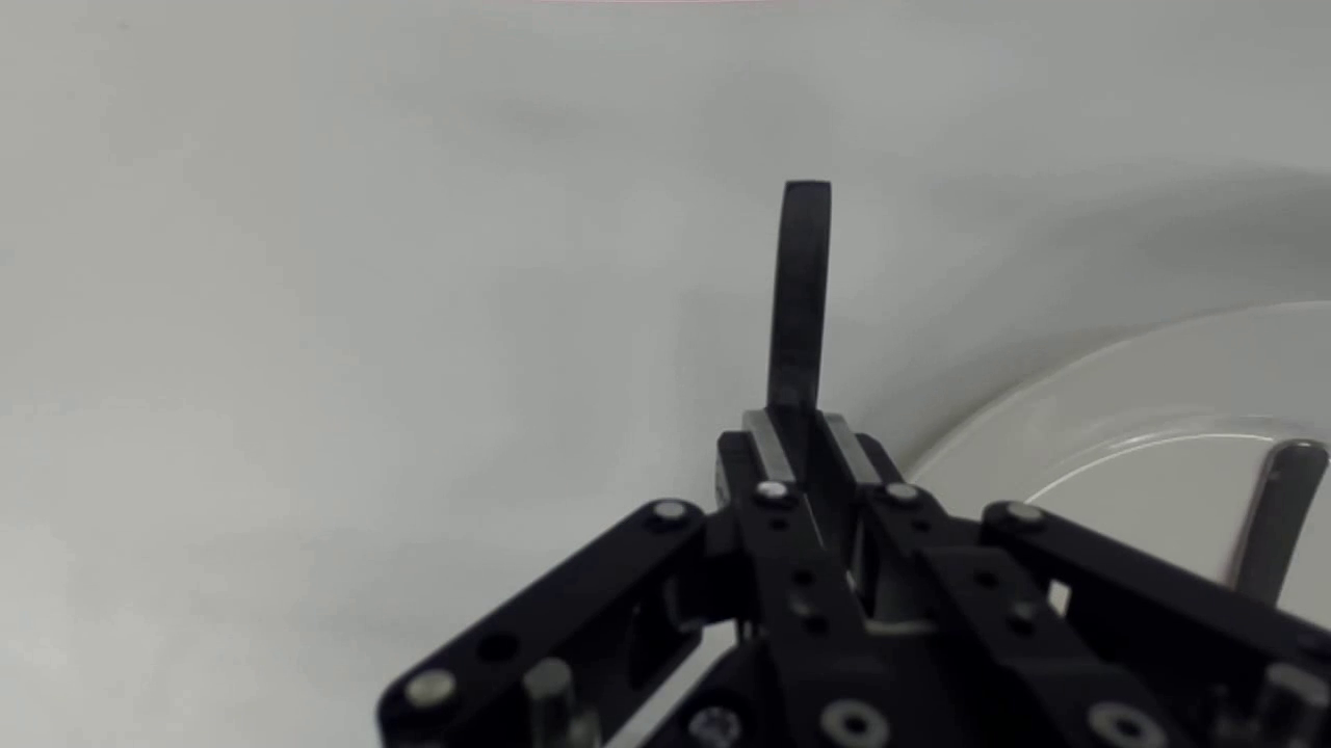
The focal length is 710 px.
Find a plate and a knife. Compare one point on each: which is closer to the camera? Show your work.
Plate: pixel (1082, 469), depth ≈ 23.2 cm
Knife: pixel (802, 291), depth ≈ 16.4 cm
Compare the depths: 16.4 < 23.2
Answer: knife
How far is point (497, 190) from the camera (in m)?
0.205
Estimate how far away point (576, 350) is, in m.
0.222
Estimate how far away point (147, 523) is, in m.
0.246
